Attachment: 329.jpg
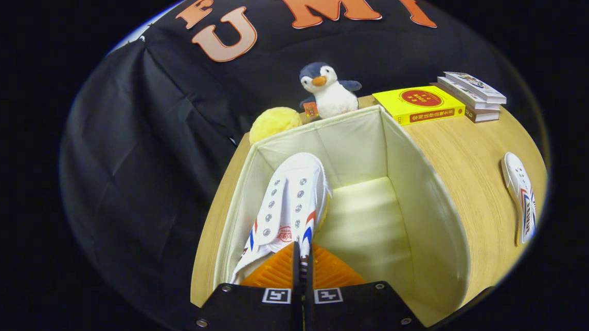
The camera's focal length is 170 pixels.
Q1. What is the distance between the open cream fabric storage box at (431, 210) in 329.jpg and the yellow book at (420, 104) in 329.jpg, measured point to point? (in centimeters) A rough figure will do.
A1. The distance is about 42 cm.

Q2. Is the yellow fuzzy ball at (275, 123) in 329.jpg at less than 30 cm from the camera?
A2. no

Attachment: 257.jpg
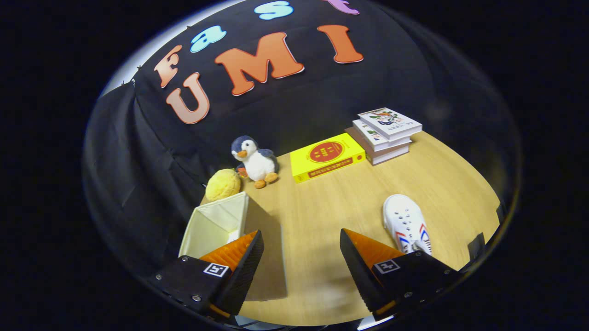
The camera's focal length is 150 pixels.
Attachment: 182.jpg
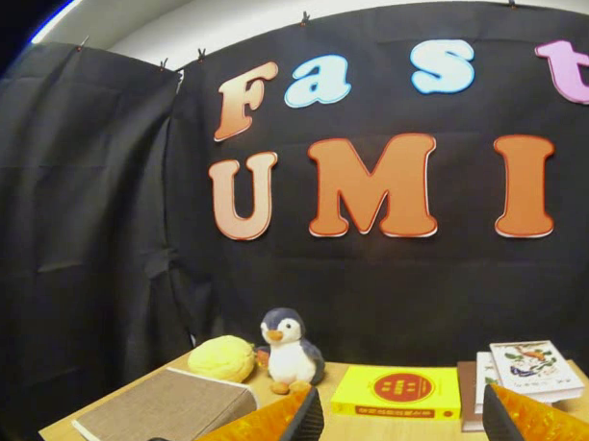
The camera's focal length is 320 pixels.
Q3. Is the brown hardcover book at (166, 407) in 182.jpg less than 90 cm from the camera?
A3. yes

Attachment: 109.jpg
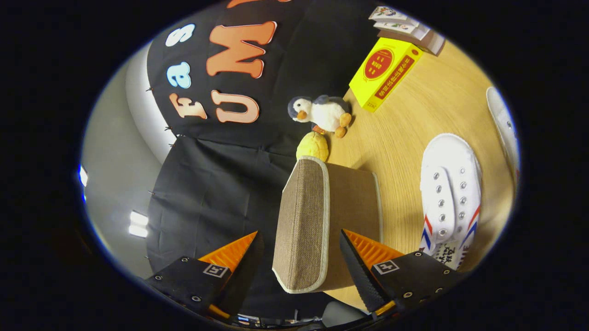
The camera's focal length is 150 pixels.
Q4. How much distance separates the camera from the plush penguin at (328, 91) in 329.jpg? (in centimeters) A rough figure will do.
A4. I'd say 42 cm.

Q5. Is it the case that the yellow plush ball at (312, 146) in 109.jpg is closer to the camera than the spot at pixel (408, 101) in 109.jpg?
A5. no

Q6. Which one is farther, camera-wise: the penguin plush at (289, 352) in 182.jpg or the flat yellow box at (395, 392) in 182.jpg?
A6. Probably the penguin plush.

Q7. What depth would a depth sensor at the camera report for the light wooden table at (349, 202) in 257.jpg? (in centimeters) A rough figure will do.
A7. About 39 cm from the camera.

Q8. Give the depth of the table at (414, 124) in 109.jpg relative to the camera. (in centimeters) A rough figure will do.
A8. Approximately 21 cm.

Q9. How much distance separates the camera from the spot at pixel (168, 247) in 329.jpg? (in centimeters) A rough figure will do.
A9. Depth: 55 cm.

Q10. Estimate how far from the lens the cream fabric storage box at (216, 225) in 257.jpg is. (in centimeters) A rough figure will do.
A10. Depth: 40 cm.

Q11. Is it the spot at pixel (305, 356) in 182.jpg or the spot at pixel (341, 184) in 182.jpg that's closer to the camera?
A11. Looks like the spot at pixel (305, 356) in 182.jpg.

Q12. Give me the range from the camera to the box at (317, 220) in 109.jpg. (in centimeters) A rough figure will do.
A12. I'd estimate 21 cm.

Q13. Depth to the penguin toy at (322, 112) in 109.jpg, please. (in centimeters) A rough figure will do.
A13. Close to 47 cm.

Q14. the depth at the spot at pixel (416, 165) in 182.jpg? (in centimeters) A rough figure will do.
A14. Around 81 cm.

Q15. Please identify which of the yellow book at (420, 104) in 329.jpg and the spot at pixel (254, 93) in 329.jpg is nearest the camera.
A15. The yellow book at (420, 104) in 329.jpg is closer to the camera.

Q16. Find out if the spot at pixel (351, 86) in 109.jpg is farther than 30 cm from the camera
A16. yes

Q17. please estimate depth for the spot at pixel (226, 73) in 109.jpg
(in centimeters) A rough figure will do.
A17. About 55 cm from the camera.

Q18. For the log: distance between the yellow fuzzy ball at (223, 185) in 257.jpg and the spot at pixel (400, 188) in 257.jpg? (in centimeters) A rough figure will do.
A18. Best guess: 62 cm.

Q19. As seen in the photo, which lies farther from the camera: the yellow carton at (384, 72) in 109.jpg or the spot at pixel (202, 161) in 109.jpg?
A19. The more distant is the spot at pixel (202, 161) in 109.jpg.

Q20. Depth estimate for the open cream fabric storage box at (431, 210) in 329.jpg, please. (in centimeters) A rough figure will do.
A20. 11 cm from the camera.

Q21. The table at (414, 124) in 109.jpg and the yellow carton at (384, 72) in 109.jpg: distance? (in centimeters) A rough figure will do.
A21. Just about 17 cm.

